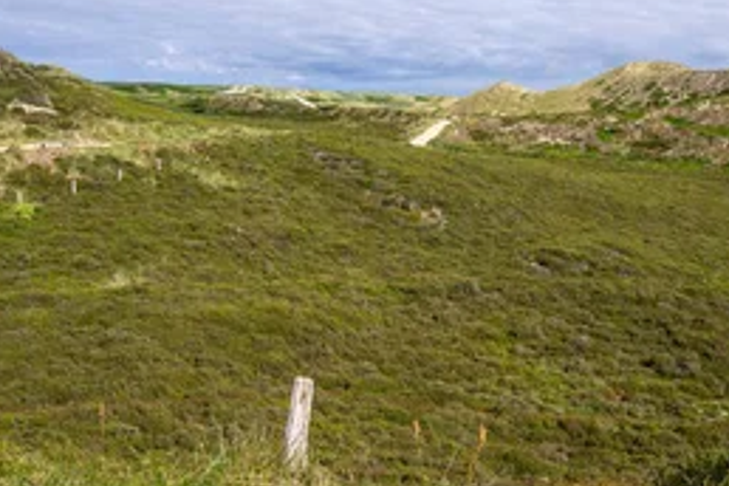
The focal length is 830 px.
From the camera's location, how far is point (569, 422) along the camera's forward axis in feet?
59.6

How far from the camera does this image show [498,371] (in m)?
21.5

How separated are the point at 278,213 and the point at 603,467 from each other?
72.7 ft

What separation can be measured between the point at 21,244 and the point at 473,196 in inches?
813

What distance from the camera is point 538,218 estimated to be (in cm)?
3859

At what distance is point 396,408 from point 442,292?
32.0 ft

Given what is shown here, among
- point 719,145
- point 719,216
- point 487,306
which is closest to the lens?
point 487,306

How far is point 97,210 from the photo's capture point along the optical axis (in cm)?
3288

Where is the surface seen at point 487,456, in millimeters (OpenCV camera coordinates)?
(2369, 3949, 16137)

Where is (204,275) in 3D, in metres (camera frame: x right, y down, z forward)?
(-5.01, 0.93, 27.67)

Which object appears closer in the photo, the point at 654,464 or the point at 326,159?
the point at 654,464

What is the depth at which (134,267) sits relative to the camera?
90.4 feet

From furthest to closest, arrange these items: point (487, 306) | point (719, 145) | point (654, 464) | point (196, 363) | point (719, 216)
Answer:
point (719, 145), point (719, 216), point (487, 306), point (196, 363), point (654, 464)

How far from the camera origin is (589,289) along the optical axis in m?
28.9

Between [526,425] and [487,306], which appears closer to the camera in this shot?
[526,425]

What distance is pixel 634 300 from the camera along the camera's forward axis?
91.5ft

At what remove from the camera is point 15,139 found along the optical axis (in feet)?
131

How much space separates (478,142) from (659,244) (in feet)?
110

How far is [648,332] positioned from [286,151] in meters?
26.0

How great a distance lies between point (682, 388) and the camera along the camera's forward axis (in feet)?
68.1

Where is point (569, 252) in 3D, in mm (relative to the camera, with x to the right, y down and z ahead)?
(8282, 360, 33089)

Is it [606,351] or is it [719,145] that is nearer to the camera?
[606,351]

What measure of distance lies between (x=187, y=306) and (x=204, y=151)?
20.8 m
